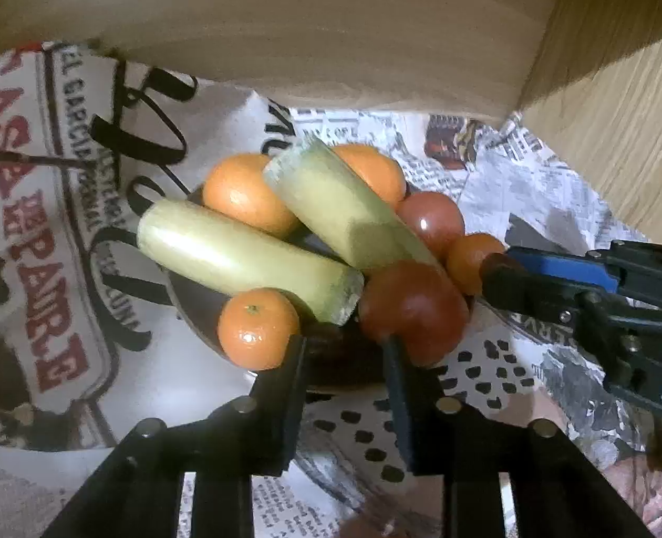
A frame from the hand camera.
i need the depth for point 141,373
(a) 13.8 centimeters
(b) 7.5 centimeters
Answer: a
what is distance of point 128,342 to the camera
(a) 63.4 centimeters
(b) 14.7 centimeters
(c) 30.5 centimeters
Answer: b
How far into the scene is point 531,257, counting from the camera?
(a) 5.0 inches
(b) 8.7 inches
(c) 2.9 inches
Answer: a
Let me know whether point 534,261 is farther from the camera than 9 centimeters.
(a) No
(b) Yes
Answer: b
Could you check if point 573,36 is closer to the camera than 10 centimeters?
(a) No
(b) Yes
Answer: a
